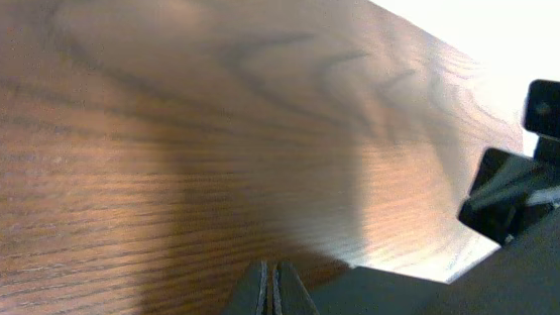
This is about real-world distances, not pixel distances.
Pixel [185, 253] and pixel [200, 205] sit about 1.2in from each other.
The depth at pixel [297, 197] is 10.4in.
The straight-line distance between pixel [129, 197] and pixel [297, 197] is 5.2in.
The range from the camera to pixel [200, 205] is 8.0in.
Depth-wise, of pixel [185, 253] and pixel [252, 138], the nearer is pixel [185, 253].
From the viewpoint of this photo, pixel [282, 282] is 3.0in away.
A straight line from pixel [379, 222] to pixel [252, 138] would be 7.4in long.
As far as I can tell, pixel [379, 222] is 13.7in from the camera.
